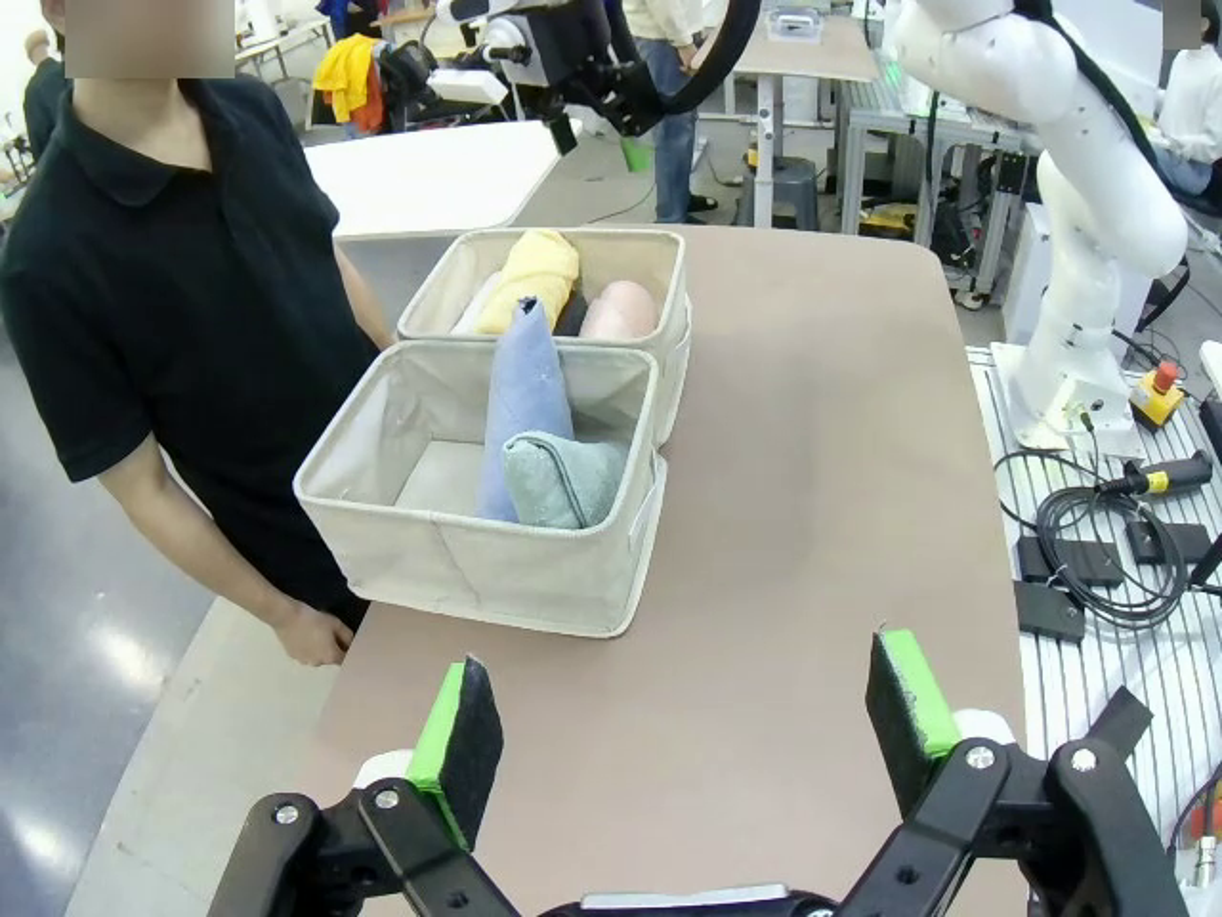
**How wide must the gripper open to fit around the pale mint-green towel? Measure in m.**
0.064

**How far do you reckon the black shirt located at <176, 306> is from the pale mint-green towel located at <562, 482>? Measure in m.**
0.395

